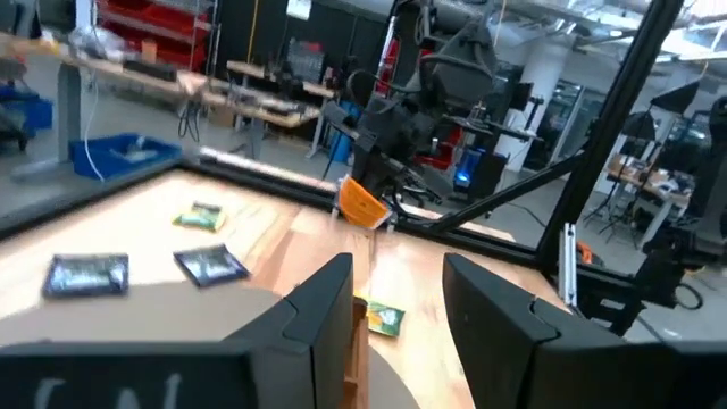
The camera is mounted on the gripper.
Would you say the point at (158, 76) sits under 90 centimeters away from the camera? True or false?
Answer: False.
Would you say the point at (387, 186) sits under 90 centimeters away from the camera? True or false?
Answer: True.
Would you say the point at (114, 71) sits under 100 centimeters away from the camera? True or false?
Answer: False.
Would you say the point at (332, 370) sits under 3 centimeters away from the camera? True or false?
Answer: False.
